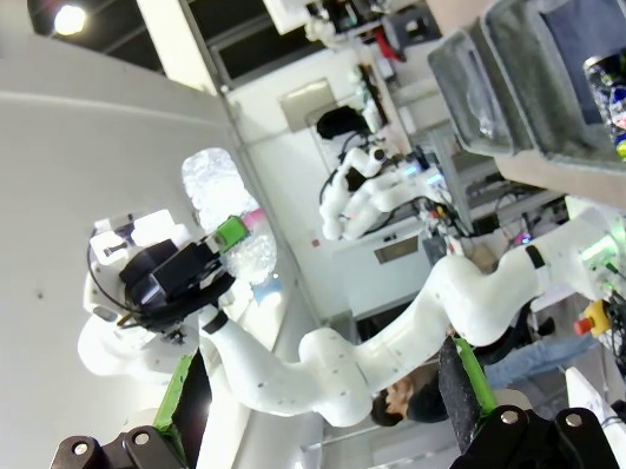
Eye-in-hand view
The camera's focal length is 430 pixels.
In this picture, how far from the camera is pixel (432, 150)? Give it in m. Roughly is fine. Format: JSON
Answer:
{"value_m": 2.28}
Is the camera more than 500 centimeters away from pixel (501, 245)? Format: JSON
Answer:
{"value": false}
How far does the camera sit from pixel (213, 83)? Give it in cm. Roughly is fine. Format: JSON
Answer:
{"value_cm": 543}
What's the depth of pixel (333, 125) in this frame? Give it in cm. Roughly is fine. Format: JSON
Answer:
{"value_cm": 628}
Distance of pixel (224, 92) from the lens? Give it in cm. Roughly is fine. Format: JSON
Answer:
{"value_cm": 561}
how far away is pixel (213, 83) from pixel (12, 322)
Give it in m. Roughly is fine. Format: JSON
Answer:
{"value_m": 4.57}
